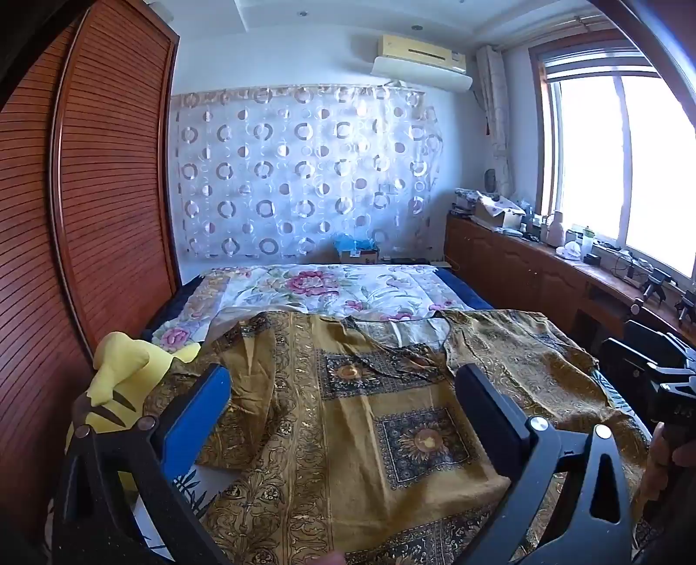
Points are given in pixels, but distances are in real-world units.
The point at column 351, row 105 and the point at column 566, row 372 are 211.6 centimeters apart.
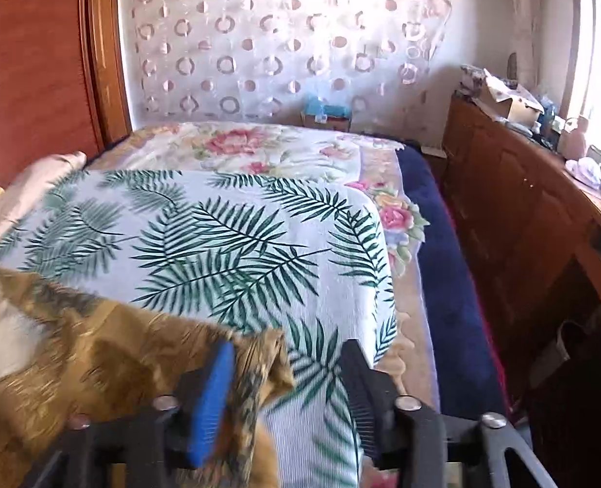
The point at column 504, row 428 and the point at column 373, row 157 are 116.8 centimeters apart.
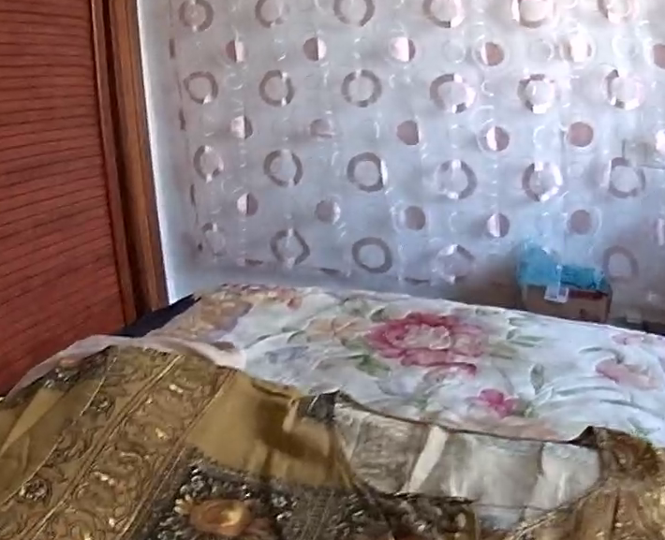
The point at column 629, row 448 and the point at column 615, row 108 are 176.9 centimeters apart.
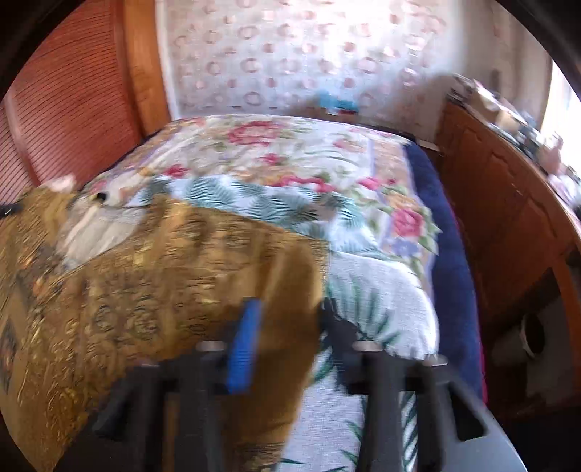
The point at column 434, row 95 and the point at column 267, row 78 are 128.0 centimeters apart.
